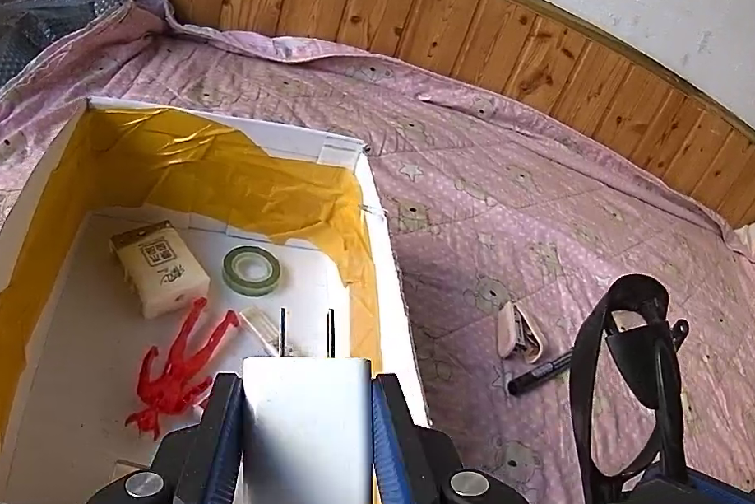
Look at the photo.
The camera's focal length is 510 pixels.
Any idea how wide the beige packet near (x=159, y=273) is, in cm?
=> It's about 5.5 centimetres across.
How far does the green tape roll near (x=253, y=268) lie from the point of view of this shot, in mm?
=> 425 millimetres.
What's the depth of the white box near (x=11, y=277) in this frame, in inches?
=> Maybe 10.4 inches.
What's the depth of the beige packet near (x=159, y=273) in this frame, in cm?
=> 37.2 centimetres, roughly.
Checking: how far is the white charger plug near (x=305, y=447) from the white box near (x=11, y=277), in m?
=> About 0.235 metres, straight-line.
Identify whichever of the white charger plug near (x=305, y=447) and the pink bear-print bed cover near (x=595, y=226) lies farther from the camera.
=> The pink bear-print bed cover is further away.
